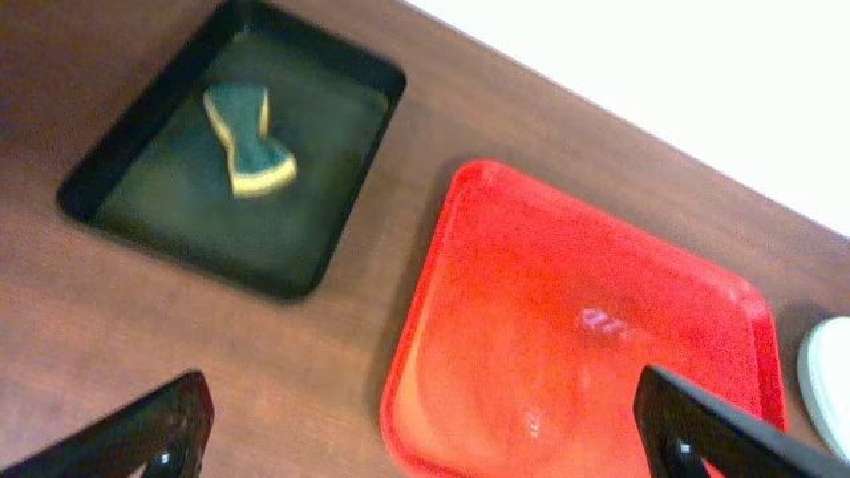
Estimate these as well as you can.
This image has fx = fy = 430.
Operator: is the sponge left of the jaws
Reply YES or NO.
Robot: YES
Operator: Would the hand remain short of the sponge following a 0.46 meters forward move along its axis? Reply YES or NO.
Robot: NO
